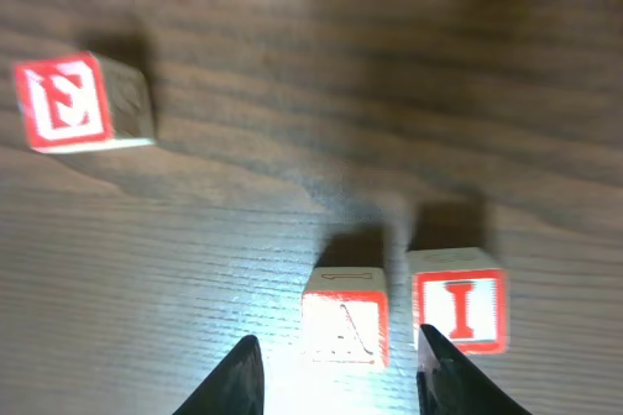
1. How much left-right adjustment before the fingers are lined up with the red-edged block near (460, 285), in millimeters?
That's 44 millimeters to the right.
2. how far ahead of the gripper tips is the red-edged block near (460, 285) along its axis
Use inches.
1.6 inches from the fingertips.
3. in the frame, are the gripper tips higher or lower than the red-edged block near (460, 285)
The gripper tips are lower in the frame.
